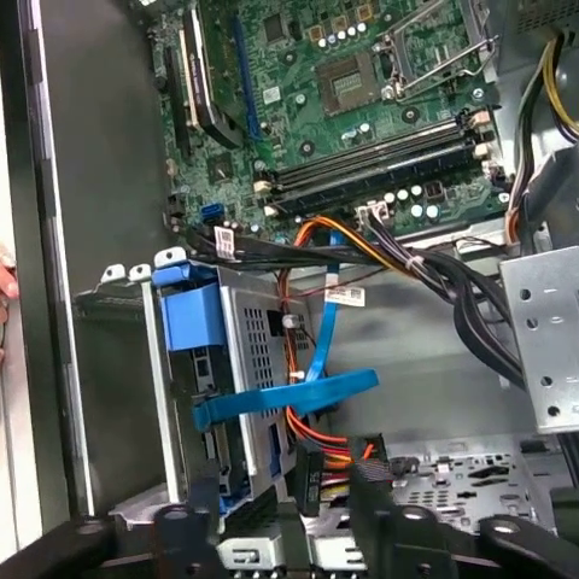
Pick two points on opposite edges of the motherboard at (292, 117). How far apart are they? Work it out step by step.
Actual size ~ 25.5 cm
Edge pixels: (165, 125), (491, 106)
Size in the image = sqrt((491 - 165)**2 + (125 - 106)**2) = 327 px
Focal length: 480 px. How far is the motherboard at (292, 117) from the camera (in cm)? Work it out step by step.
Distance from the camera = focal length * actual size / size in the image = 480 * 25.5 / 327 = 37.4 cm
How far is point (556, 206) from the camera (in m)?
0.219
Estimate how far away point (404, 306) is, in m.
0.341
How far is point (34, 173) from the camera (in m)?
0.248
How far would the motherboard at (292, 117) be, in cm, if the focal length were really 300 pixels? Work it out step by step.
Distance from the camera = focal length * actual size / size in the image = 300 * 25.5 / 327 = 23.4 cm
